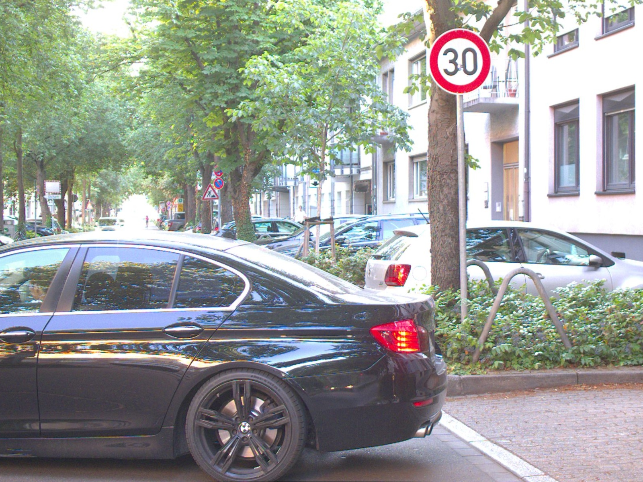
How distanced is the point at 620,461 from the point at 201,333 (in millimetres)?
2856

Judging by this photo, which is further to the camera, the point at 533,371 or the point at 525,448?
the point at 533,371

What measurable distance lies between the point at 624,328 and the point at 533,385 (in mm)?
1363

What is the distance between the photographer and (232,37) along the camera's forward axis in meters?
37.9

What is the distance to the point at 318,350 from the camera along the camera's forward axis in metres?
7.71

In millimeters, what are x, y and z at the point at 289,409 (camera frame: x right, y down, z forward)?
(-180, 932, 7648)

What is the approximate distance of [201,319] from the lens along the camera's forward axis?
25.6 ft

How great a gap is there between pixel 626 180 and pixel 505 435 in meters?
17.8

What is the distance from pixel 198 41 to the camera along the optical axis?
38.3 m

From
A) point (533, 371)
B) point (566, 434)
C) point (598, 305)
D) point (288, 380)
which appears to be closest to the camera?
point (288, 380)

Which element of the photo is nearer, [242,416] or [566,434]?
[242,416]

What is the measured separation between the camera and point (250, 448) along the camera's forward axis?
7.65 metres

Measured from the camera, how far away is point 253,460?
25.5 ft

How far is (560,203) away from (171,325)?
2315 cm

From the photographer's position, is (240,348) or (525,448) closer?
(240,348)

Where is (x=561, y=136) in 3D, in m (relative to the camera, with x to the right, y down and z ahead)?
(5.22, -2.26, 30.07)

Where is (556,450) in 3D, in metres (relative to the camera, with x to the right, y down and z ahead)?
(1.56, 1.38, 9.16)

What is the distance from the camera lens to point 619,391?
11735mm

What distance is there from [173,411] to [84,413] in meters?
0.51

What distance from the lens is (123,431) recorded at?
25.3 ft

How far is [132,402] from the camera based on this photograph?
25.3 feet

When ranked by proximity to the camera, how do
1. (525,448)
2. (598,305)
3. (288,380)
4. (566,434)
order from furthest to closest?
1. (598,305)
2. (566,434)
3. (525,448)
4. (288,380)

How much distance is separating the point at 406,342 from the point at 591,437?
269 cm
